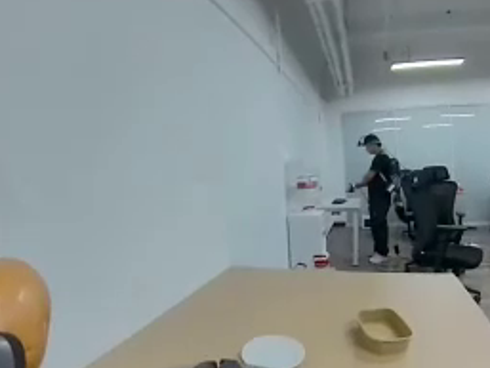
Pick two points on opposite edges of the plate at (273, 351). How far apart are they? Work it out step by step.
Real size ≈ 15.8 cm
Opposite edges: (239, 352), (306, 352)
Size in the image = 306 - 239 = 67 px
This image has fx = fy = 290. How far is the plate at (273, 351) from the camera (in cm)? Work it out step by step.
Distance = focal length × real size / size in the image = 290 × 15.8 / 67 = 68.4 cm
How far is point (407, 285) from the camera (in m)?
0.933
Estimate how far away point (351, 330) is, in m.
0.703
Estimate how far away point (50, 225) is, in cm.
57.6
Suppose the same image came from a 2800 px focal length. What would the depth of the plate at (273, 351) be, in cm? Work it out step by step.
Distance = focal length × real size / size in the image = 2800 × 15.8 / 67 = 660.3 cm
